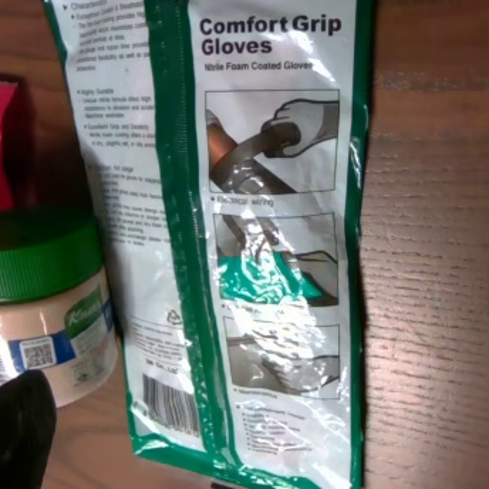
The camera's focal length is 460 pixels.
Question: Sharing only one half of the picture, right or left, which half would mostly show the jar?
1) right 2) left
Answer: 2) left

Question: If this picture were projected onto a translucent screen, which side would the jar be on for someone watching from behind it: left or right?
1) left 2) right
Answer: 2) right

